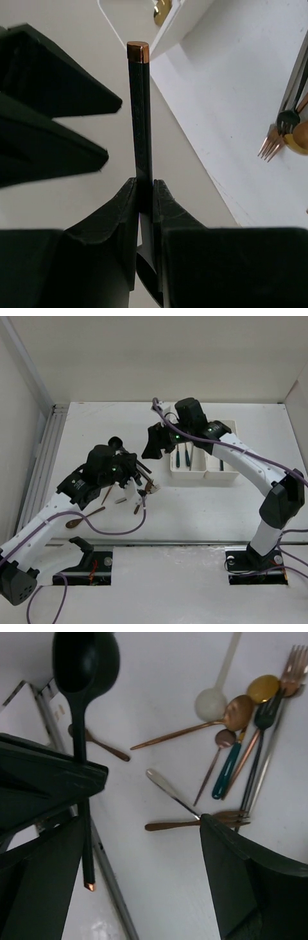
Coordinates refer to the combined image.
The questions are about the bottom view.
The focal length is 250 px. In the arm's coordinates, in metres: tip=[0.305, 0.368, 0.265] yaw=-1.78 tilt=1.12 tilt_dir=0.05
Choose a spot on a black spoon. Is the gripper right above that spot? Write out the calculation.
Black spoon: pixel (85, 661)
Going straight down, the gripper lands at: (227, 827)
Gap right in the picture ~ -0.026 m
Gap up in the picture ~ 0.099 m
Picture right, in the arm's axes = (cos(yaw), sin(yaw)) = (cos(-1.78), sin(-1.78)) = (-0.208, -0.978)
Picture up, in the arm's axes = (-sin(yaw), cos(yaw)) = (0.978, -0.208)
Move = gap right * picture right + gap up * picture up = -0.026 * (-0.208, -0.978) + 0.099 * (0.978, -0.208) = (0.102, 0.005) m
Goal = tip + move = (0.305, 0.368) + (0.102, 0.005) = (0.407, 0.373) m
Distance to move = sqrt(0.102**2 + 0.005**2) = 0.102 m
Lined up (within 0.02 m)? 0.102 >= 0.02, so no
